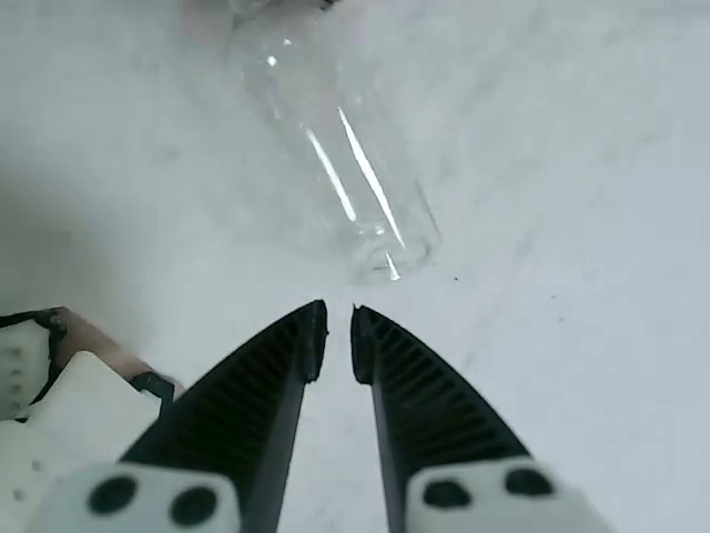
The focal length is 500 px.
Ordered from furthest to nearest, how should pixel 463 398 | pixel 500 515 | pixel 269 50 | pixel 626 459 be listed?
pixel 626 459 > pixel 269 50 > pixel 463 398 > pixel 500 515

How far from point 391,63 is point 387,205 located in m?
0.055

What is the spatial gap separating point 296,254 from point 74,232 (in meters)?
0.091

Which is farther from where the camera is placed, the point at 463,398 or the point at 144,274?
the point at 144,274

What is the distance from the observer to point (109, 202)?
0.205 meters

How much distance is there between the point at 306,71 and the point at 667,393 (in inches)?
9.85

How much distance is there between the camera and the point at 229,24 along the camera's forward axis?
18.0 centimetres

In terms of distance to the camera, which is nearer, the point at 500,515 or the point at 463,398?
the point at 500,515

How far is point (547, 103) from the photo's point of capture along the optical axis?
209 mm

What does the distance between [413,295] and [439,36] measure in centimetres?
10.7

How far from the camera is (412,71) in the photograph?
19.6 cm

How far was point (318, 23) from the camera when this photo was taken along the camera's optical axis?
183mm

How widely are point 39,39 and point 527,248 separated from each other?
21.2cm

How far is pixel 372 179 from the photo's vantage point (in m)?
0.204

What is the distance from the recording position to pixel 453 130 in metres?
0.205

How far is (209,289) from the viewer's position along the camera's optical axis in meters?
0.217

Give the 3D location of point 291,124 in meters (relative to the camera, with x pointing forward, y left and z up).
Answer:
(0.194, 0.028, 0.055)

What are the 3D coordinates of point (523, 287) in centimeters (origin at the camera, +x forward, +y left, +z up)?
(23.3, -7.5, -0.9)

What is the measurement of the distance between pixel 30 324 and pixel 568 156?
9.43 inches

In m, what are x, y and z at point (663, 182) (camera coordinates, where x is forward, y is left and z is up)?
(0.230, -0.138, 0.038)

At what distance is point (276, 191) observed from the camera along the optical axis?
0.202 meters

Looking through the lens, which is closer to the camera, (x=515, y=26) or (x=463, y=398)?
(x=463, y=398)

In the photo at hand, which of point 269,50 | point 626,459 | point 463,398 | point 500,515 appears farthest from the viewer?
point 626,459
